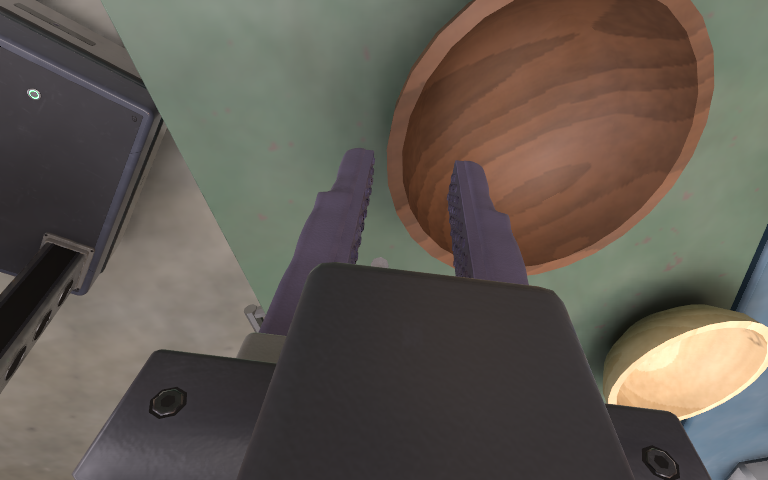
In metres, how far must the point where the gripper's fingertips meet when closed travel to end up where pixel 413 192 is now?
0.05

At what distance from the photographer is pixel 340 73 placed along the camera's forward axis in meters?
0.22

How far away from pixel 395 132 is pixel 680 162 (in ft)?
0.47

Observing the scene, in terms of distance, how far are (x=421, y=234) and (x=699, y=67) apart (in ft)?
0.46

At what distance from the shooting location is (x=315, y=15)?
0.653 ft

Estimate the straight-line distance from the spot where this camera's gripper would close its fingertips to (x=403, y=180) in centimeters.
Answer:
3.3

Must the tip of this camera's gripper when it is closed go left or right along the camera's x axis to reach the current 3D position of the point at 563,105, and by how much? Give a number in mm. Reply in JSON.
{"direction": "right", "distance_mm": 88}

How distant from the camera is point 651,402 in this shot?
15.21 inches

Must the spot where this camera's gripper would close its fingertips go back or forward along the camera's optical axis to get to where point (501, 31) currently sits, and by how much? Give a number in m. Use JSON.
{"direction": "forward", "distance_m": 0.031}

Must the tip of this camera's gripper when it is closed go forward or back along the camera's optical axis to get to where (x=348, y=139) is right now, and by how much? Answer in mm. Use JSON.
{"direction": "forward", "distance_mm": 70}

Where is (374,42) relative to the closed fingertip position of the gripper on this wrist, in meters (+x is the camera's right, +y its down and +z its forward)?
(-0.016, -0.072, 0.043)

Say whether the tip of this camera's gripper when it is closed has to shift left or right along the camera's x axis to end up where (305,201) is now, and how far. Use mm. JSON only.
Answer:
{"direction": "left", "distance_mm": 59}

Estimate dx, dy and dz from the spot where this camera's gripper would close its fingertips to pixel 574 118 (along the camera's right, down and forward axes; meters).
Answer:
(0.095, -0.042, 0.068)

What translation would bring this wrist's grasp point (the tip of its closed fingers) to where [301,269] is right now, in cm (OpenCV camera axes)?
(-3.0, 3.3, -6.8)

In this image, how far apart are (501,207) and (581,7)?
109 mm

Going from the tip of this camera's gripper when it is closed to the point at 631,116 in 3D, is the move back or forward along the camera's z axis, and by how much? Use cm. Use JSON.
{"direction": "forward", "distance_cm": 5.6}

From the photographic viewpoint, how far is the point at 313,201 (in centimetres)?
25.7

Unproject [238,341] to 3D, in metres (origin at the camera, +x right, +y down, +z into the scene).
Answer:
(-0.549, 0.383, 1.592)

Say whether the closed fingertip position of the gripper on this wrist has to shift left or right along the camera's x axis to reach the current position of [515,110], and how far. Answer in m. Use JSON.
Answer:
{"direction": "right", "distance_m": 0.061}

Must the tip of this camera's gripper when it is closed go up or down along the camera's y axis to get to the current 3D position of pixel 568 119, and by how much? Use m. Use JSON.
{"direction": "up", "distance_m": 0.042}
